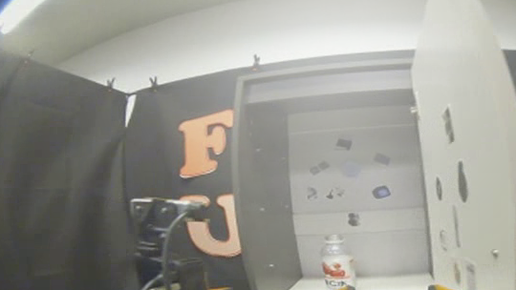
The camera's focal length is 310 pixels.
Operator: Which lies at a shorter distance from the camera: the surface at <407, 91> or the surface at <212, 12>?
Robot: The surface at <407, 91>.
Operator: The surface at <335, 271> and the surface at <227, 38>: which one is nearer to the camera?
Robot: The surface at <335, 271>.
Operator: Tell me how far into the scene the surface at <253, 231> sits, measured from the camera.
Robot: 66.7 cm.
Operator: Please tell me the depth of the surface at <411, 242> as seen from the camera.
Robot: 78.3 cm.
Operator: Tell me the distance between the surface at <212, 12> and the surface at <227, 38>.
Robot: 37.8 cm.
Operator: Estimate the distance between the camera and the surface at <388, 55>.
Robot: 115.0 cm.
